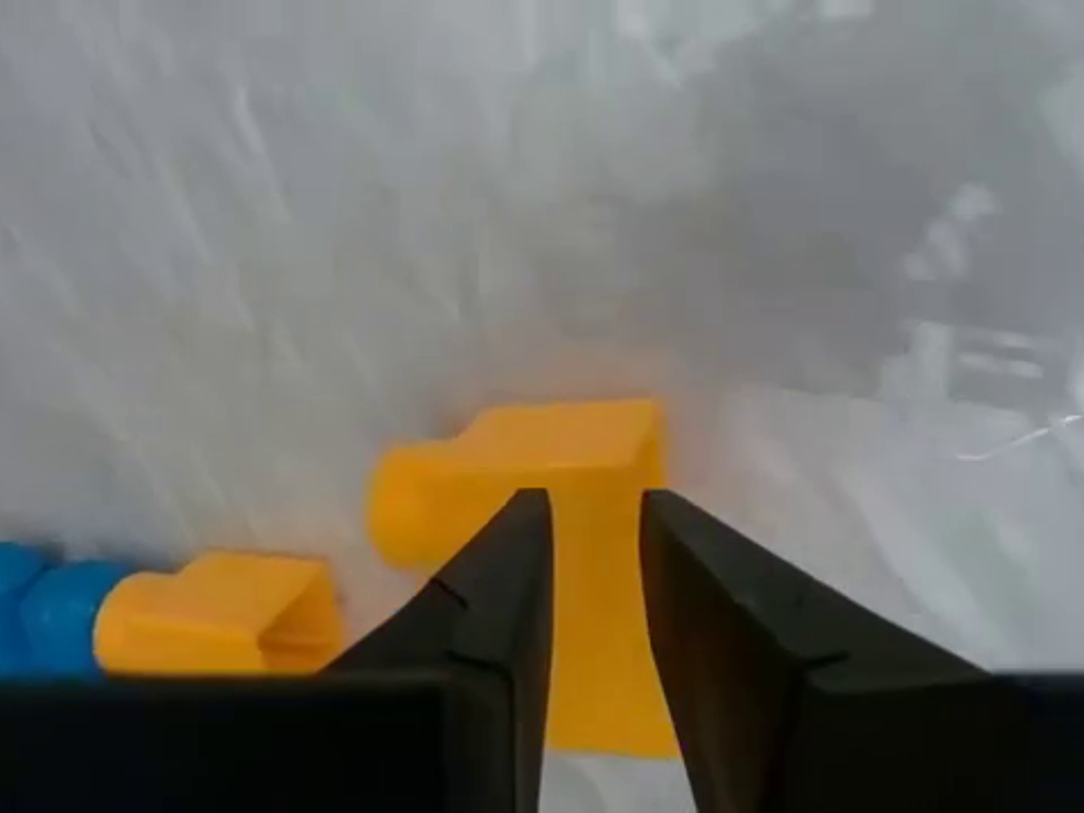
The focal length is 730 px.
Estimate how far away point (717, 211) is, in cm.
13.4
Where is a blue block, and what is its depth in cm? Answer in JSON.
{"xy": [68, 590], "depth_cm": 19.6}
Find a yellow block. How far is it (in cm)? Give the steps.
Location: (235, 617)
Endpoints: (100, 613), (335, 613)
Apparent size = 335 − 100 = 235 px
Actual size ≈ 5.8 cm
Depth = focal length × actual size ÷ apparent size = 730 × 5.8 ÷ 235 = 18.0 cm
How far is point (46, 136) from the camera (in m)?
0.17
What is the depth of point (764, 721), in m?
0.06
